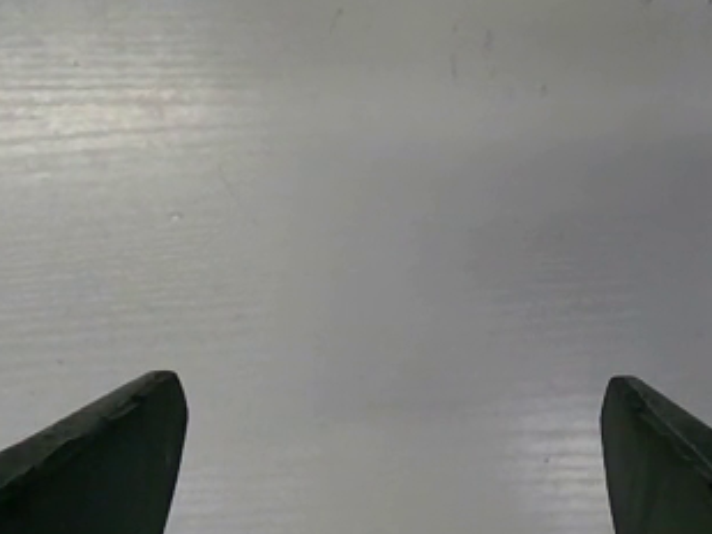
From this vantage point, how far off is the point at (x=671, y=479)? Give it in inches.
roughly 4.1 in

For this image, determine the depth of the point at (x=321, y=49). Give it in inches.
roughly 10.8 in

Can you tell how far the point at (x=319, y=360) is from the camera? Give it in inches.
roughly 11.5 in

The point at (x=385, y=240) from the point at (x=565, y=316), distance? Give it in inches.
roughly 2.5 in

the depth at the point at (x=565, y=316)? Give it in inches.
roughly 11.5 in

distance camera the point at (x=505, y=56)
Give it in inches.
roughly 10.8 in

